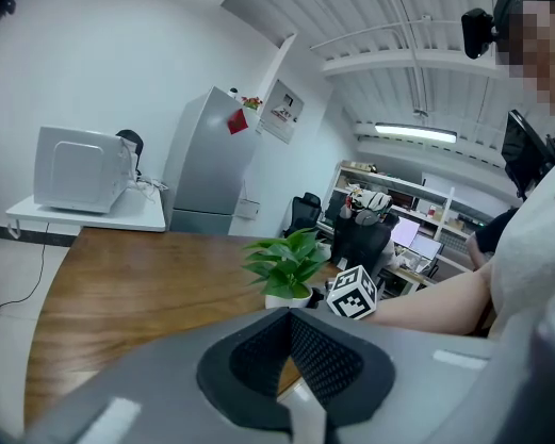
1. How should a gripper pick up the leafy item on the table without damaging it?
Grip the pot, not the leaves
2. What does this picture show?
A wide-angle view over a gripper shows a wooden table with a potted plant, a person holding a cube with black-and-white markers, and a microwave, a fridge and cluttered shelves in the room beyond.
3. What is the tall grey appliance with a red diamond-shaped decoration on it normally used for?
Keeping food cold
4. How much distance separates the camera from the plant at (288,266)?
about 282 millimetres
